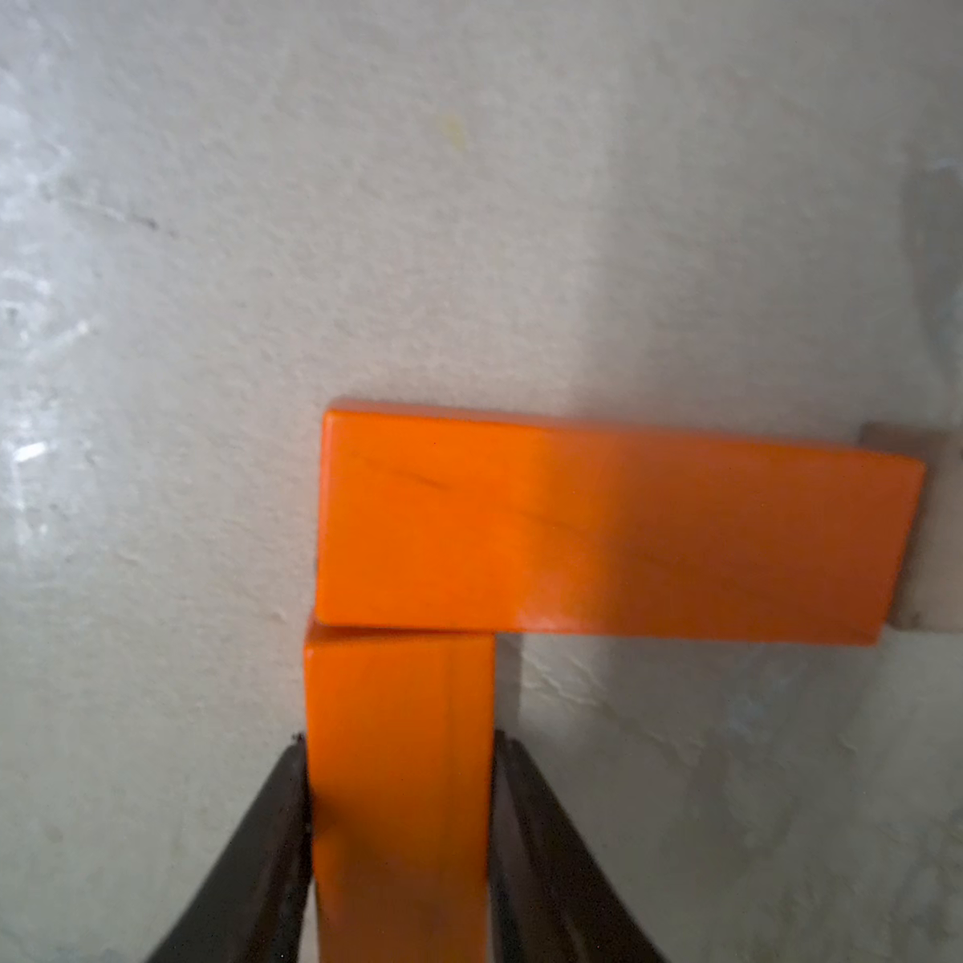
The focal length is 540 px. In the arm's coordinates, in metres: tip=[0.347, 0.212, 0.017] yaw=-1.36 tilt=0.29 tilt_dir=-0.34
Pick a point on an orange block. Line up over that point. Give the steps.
Orange block: pixel (490, 523)
Spot straight below the gripper: (408, 786)
Error right in the image ≈ 0.010 m
Error up in the image ≈ 0.048 m
Image right, in the arm's axes = (cos(yaw), sin(yaw)) = (cos(-1.36), sin(-1.36)) = (0.209, -0.978)
Image up, in the arm's axes = (-sin(yaw), cos(yaw)) = (0.978, 0.209)
Move = error right × image right + error up × image up = 0.010 × (0.209, -0.978) + 0.048 × (0.978, 0.209) = (0.049, 0.000) m
Goal = tip + move = (0.347, 0.212) + (0.049, 0.000) = (0.396, 0.212) m
Distance to move = √(0.049² + 0.000²) = 0.049 m
Lined up already (within 0.02 m)? 0.049 ≥ 0.02, so no
